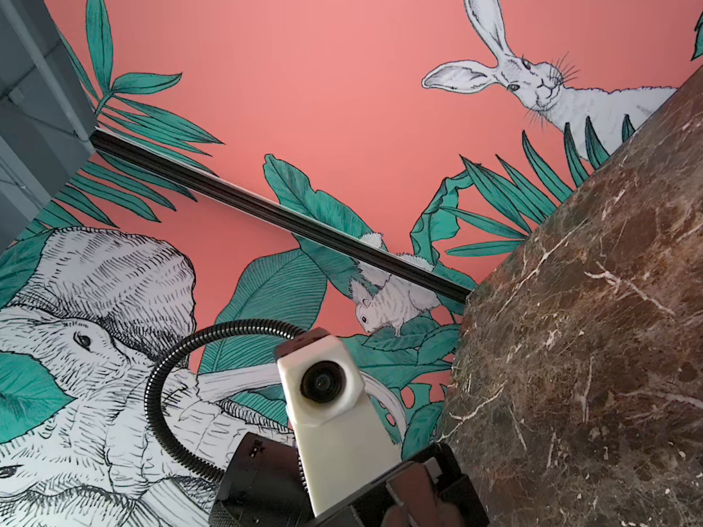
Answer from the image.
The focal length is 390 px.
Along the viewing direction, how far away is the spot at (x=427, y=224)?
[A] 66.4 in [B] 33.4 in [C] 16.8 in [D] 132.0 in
B
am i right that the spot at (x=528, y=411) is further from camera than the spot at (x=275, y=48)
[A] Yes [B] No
B
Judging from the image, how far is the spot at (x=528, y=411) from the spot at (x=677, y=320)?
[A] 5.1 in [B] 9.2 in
B
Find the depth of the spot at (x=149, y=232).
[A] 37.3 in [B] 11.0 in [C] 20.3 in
A
